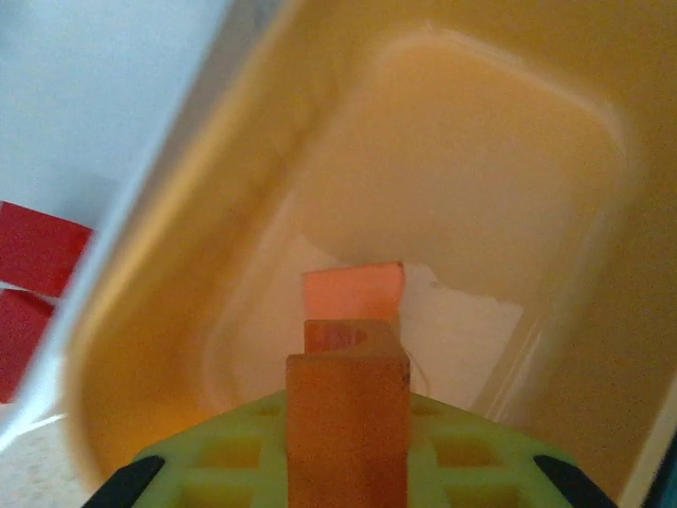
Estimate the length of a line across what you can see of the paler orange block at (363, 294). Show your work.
True size ≈ 3.6 cm
Endpoints: (304, 294), (402, 294)
Size in pixels = 402 − 304 = 98 px
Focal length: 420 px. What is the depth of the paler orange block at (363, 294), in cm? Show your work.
Depth = focal length × true size / size in pixels = 420 × 3.6 / 98 = 15.4 cm
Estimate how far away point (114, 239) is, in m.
0.132
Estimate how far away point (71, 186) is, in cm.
20.5
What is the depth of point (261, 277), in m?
0.187
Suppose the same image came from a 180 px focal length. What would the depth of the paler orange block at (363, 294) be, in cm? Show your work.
Depth = focal length × true size / size in pixels = 180 × 3.6 / 98 = 6.6 cm
